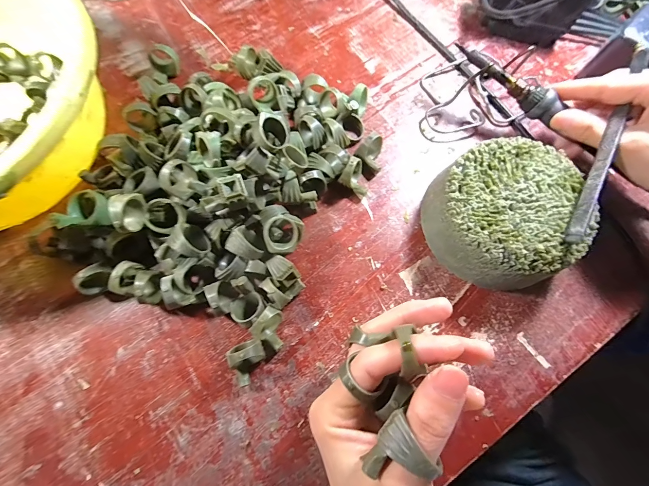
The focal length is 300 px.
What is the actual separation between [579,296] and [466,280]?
0.09m

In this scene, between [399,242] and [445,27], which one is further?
[445,27]

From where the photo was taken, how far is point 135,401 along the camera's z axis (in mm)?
197

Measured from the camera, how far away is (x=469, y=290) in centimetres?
22.6

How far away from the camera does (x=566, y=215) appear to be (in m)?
0.20

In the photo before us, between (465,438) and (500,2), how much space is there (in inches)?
14.70

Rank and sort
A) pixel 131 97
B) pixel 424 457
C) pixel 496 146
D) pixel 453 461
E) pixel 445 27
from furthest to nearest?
pixel 445 27
pixel 131 97
pixel 496 146
pixel 453 461
pixel 424 457

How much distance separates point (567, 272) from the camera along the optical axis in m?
0.23

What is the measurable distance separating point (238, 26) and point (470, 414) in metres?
0.39

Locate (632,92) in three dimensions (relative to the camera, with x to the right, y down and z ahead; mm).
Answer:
(203, -99, 195)

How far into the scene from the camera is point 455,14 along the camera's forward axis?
0.31 meters

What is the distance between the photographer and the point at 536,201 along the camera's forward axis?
7.88 inches

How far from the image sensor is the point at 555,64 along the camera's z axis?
0.960 feet

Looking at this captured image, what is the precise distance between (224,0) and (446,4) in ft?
0.76

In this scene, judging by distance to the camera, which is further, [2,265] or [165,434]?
[2,265]

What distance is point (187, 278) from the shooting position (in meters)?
0.22

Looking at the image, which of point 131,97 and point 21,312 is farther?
point 131,97

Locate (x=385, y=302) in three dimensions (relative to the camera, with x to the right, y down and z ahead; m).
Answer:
(0.046, 0.044, 0.222)

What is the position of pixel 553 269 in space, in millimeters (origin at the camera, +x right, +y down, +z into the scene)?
(148, 17, 192)

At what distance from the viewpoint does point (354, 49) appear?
11.48 inches

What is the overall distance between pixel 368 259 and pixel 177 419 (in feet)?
0.56

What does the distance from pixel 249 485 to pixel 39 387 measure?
0.15 m

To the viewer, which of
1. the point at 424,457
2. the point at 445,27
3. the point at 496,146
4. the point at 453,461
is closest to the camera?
the point at 424,457
